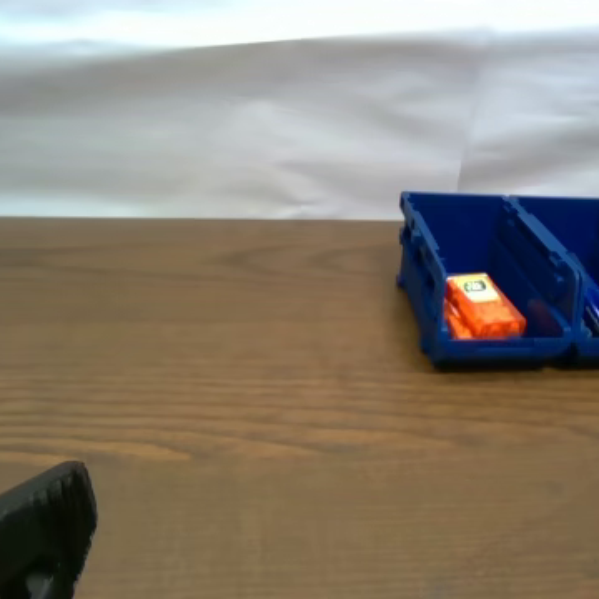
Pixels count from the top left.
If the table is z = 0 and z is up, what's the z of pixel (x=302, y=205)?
approximately 17 millimetres
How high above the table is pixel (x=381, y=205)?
approximately 19 millimetres
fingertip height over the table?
approximately 169 millimetres
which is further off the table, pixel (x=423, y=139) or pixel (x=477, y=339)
pixel (x=423, y=139)
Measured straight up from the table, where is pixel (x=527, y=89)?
approximately 153 millimetres
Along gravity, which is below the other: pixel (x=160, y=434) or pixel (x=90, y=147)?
pixel (x=160, y=434)
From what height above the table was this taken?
approximately 250 millimetres
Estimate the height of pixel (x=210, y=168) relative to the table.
approximately 59 millimetres
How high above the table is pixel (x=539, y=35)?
approximately 205 millimetres
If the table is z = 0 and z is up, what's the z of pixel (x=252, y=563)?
approximately 0 millimetres
